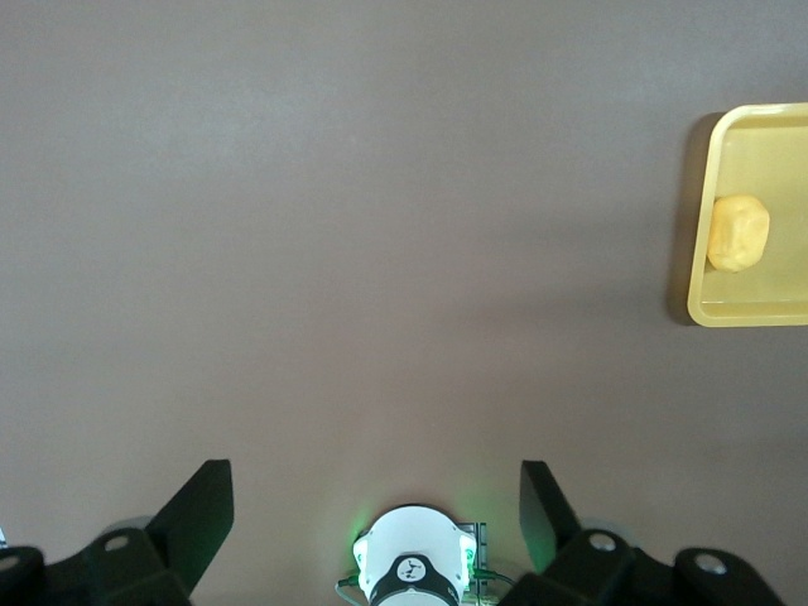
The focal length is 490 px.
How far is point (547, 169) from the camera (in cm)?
58.8
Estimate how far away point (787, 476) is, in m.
0.688
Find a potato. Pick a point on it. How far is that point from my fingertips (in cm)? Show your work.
Where the fingertips would meet: at (377, 493), depth ~ 16.4 cm
Potato: at (739, 232), depth ~ 56.2 cm
Ahead = object depth - fingertip depth = 56.2 - 16.4 = 39.8 cm
Right of the fingertips ~ 39.4 cm
Down from the fingertips ~ -15.0 cm
Total distance = sqrt(ahead**2 + right**2 + down**2) = sqrt(39.8**2 + 39.4**2 + (-15.0)**2) = 58.0 cm
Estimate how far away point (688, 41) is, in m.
0.544
